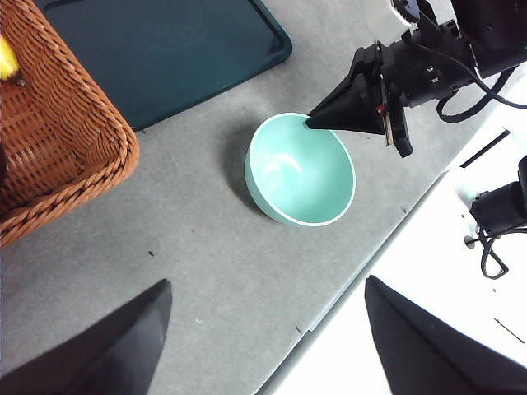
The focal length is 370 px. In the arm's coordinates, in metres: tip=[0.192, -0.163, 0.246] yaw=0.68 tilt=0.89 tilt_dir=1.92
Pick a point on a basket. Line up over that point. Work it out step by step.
Basket: at (66, 140)
Spot straight below the gripper: (171, 348)
Gap right in the picture ≈ -0.111 m
Gap up in the picture ≈ 0.162 m
Picture right, in the arm's axes = (cos(yaw), sin(yaw)) = (cos(0.68), sin(0.68)) = (0.778, 0.629)
Picture up, in the arm's axes = (-sin(yaw), cos(yaw)) = (-0.629, 0.778)
Move = gap right * picture right + gap up * picture up = -0.111 * (0.778, 0.629) + 0.162 * (-0.629, 0.778) = (-0.188, 0.056) m
Goal = tip + move = (0.192, -0.163) + (-0.188, 0.056) = (0.004, -0.107) m
Distance to move = sqrt((-0.188)^2 + 0.056^2) = 0.196 m
Already lined up (within 0.02 m)? 0.196 >= 0.02, so no
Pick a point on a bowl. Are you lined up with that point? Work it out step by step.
Bowl: at (300, 169)
Spot straight below the gripper: (171, 348)
Gap right in the picture ≈ 0.122 m
Gap up in the picture ≈ 0.194 m
Picture right, in the arm's axes = (cos(yaw), sin(yaw)) = (cos(0.68), sin(0.68)) = (0.778, 0.629)
Picture up, in the arm's axes = (-sin(yaw), cos(yaw)) = (-0.629, 0.778)
Move = gap right * picture right + gap up * picture up = 0.122 * (0.778, 0.629) + 0.194 * (-0.629, 0.778) = (-0.027, 0.228) m
Goal = tip + move = (0.192, -0.163) + (-0.027, 0.228) = (0.165, 0.065) m
Distance to move = sqrt((-0.027)^2 + 0.228^2) = 0.230 m
Lined up (within 0.02 m)? 0.230 >= 0.02, so no
